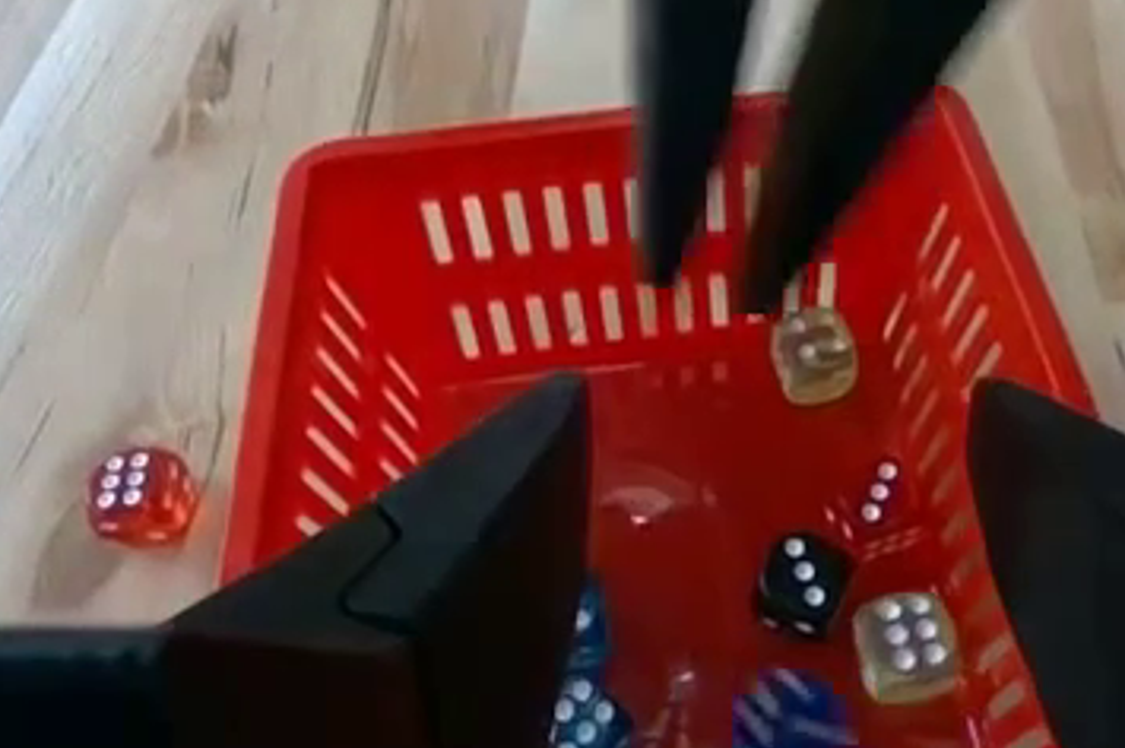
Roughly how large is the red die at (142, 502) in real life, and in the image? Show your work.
Actual size ≈ 1.8 cm
Endpoints: (142, 448), (142, 546)
Apparent size = 546 - 448 = 98 px
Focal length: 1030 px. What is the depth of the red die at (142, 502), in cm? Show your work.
Distance from the camera = focal length * actual size / apparent size = 1030 * 1.8 / 98 = 18.9 cm
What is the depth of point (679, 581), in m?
0.180
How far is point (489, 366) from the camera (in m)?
0.203
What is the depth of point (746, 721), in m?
0.160
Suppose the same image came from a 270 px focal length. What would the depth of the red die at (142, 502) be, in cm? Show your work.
Distance from the camera = focal length * actual size / apparent size = 270 * 1.8 / 98 = 5.0 cm
